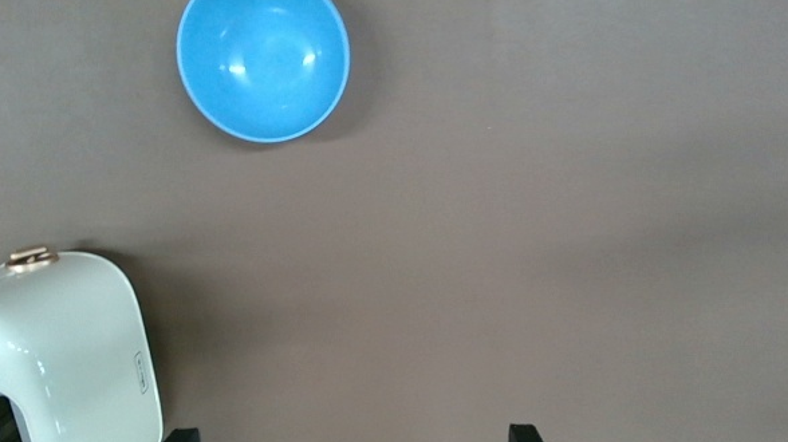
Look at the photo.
Operator: If you kept only the pixel columns with index below width / 2, would the toaster still be visible?
[A] yes [B] no
Robot: A
Operator: Are both of these false from the camera's view: 'the toaster is left of the gripper' and 'the gripper is right of the toaster'?
[A] yes [B] no
Robot: B
Operator: Swinging the camera left or right would put the blue bowl near (263,51) closer to the centre of view. Which is it?
[A] left [B] right
Robot: A
